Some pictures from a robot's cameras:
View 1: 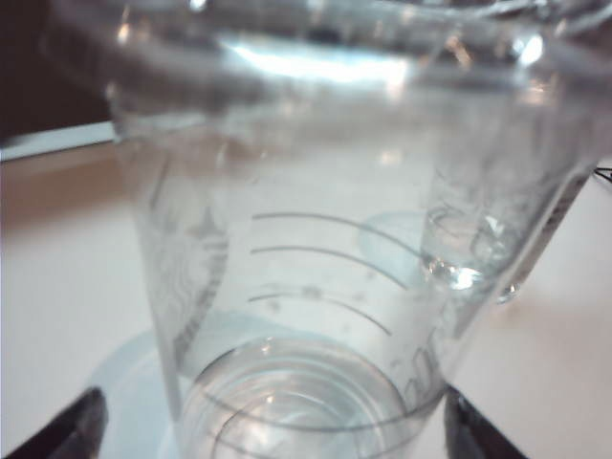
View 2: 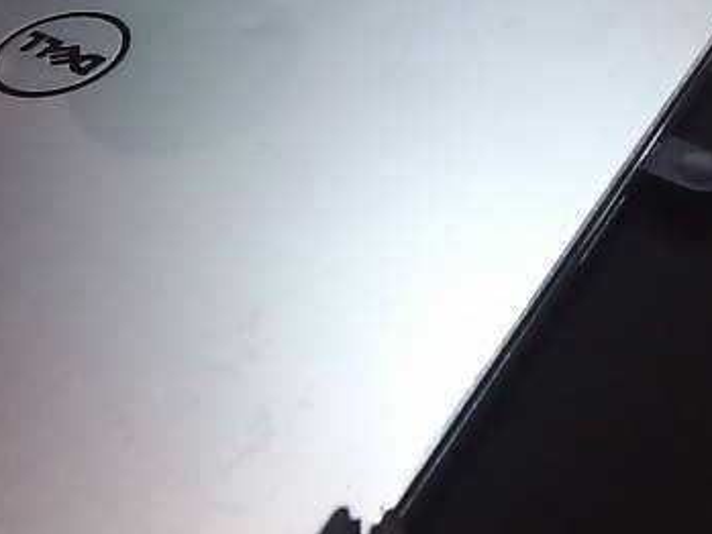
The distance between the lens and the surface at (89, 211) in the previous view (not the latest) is 28.7 centimeters.
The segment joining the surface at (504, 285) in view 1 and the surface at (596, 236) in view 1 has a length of 14.5 centimeters.
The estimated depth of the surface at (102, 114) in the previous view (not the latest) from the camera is 35.9 centimeters.
